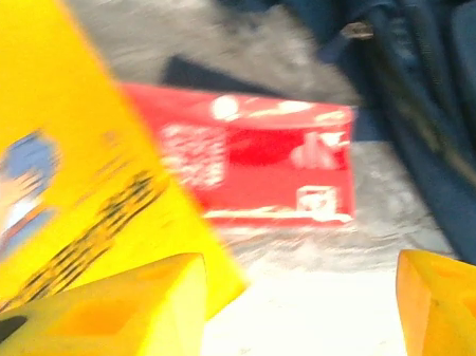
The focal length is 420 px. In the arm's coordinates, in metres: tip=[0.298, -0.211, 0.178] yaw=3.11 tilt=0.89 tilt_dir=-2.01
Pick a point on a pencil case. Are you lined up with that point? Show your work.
Pencil case: at (257, 166)
Spot straight below the gripper: (168, 267)
Error right in the picture ~ 0.046 m
Error up in the picture ~ 0.059 m
Picture right, in the arm's axes = (cos(yaw), sin(yaw)) = (cos(3.11), sin(3.11)) = (-1.000, 0.032)
Picture up, in the arm's axes = (-sin(yaw), cos(yaw)) = (-0.032, -1.000)
Move = error right * picture right + error up * picture up = 0.046 * (-1.000, 0.032) + 0.059 * (-0.032, -1.000) = (-0.048, -0.058) m
New position = tip + move = (0.298, -0.211) + (-0.048, -0.058) = (0.250, -0.269) m
Length of the move = sqrt((-0.048)**2 + (-0.058)**2) = 0.075 m
Lined up (within 0.02 m)? 0.075 >= 0.02, so no
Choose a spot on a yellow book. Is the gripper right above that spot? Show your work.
Yellow book: at (35, 129)
Spot straight below the gripper: (168, 267)
Error right in the picture ~ -0.075 m
Error up in the picture ~ 0.066 m
Picture right, in the arm's axes = (cos(yaw), sin(yaw)) = (cos(3.11), sin(3.11)) = (-1.000, 0.032)
Picture up, in the arm's axes = (-sin(yaw), cos(yaw)) = (-0.032, -1.000)
Move = error right * picture right + error up * picture up = -0.075 * (-1.000, 0.032) + 0.066 * (-0.032, -1.000) = (0.073, -0.068) m
New position = tip + move = (0.298, -0.211) + (0.073, -0.068) = (0.371, -0.279) m
Length of the move = sqrt(0.073**2 + (-0.068)**2) = 0.100 m
Lined up (within 0.02 m)? 0.100 >= 0.02, so no
